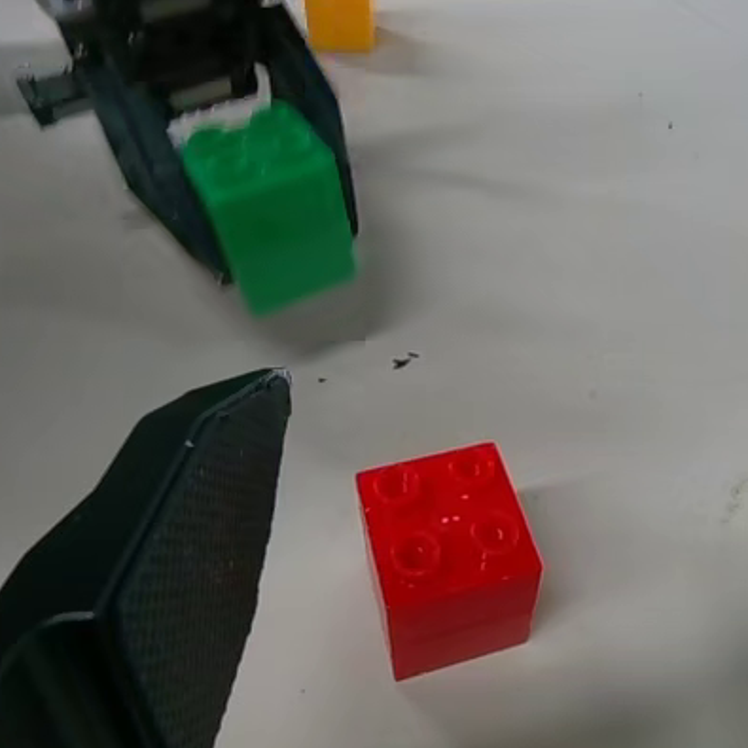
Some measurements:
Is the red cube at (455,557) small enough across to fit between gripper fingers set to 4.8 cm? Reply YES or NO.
YES
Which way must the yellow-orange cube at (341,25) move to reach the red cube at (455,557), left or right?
right
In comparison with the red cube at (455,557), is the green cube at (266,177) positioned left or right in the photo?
left
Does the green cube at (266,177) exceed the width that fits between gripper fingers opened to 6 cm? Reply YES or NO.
NO
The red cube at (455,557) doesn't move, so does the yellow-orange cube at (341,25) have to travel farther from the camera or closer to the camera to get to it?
closer
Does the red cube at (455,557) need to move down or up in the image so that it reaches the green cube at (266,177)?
up
